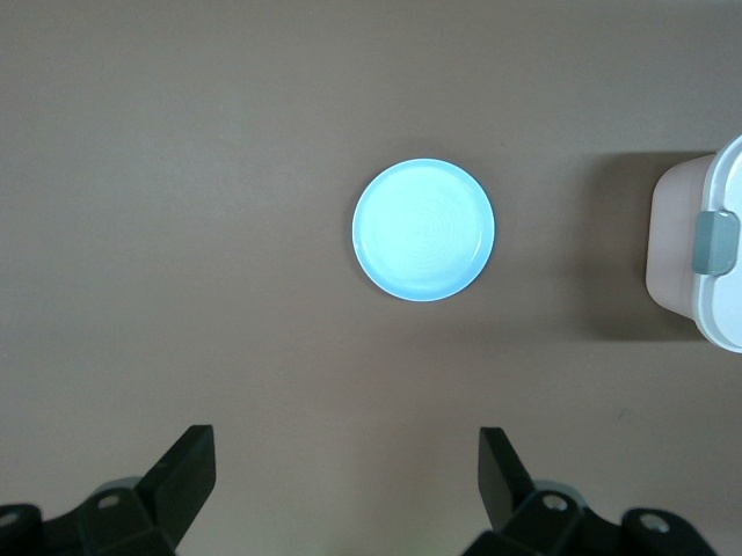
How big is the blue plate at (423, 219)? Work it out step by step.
Physical size ≈ 18.5 cm
Edge pixels: (423, 159), (423, 300)
Size in pixels = 300 − 159 = 141 px
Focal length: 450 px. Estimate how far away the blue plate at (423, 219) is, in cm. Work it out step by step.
Distance from the camera = focal length × physical size ÷ size in pixels = 450 × 18.5 ÷ 141 = 59.0 cm
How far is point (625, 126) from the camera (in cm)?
58.5
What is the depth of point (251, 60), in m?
0.57
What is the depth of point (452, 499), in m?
0.66
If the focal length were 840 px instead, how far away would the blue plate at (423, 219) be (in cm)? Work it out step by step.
Distance from the camera = focal length × physical size ÷ size in pixels = 840 × 18.5 ÷ 141 = 110.2 cm
